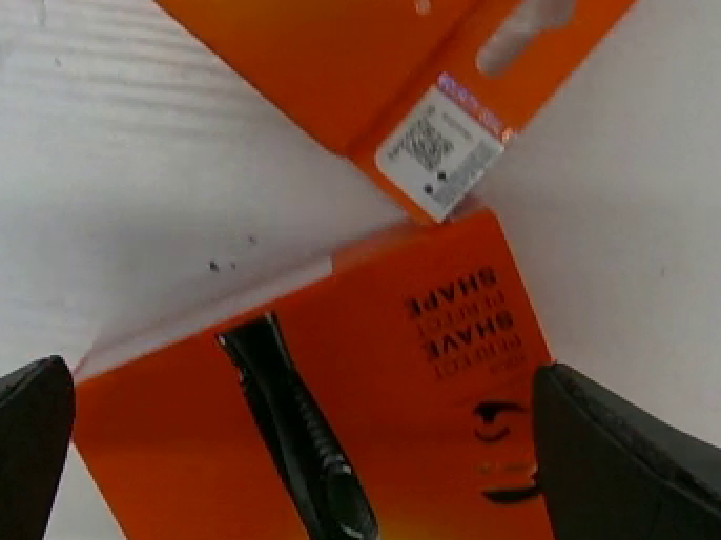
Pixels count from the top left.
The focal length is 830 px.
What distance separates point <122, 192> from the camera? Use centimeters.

18.3 centimeters

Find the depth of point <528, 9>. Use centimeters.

16.5 centimeters

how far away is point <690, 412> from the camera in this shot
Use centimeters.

20.4 centimeters

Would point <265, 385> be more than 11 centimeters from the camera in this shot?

yes

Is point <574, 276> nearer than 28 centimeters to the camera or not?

yes

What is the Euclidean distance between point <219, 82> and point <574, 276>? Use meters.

0.092 meters

